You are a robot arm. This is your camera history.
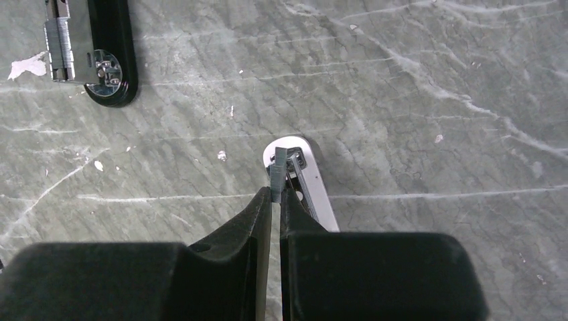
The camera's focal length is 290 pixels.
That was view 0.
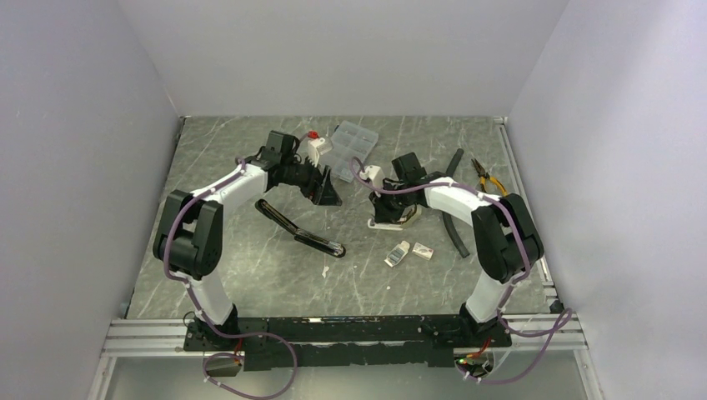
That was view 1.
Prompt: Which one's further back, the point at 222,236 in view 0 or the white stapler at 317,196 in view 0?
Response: the white stapler at 317,196 in view 0

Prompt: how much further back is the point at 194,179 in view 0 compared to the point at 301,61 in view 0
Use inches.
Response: approx. 1.1 in

